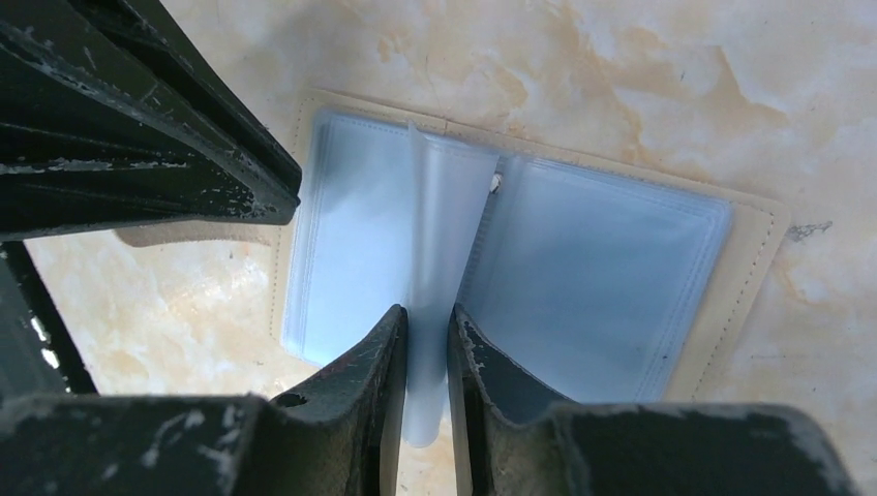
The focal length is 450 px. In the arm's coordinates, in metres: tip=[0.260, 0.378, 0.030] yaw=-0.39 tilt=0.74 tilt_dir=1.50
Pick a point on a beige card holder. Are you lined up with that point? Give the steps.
Beige card holder: at (759, 222)
Where the gripper would land if lowered vertically: (430, 309)
Error right in the picture ≈ 0.097 m
Error up in the picture ≈ 0.032 m
Picture right, in the arm's axes = (cos(yaw), sin(yaw)) = (cos(-0.39), sin(-0.39)) = (0.925, -0.380)
Picture up, in the arm's axes = (-sin(yaw), cos(yaw)) = (0.380, 0.925)
Move = error right × picture right + error up × picture up = 0.097 × (0.925, -0.380) + 0.032 × (0.380, 0.925) = (0.102, -0.007) m
Goal = tip + move = (0.260, 0.378) + (0.102, -0.007) = (0.362, 0.371) m
Distance to move = √(0.102² + (-0.007)²) = 0.102 m
Lined up (within 0.02 m)? 0.102 ≥ 0.02, so no
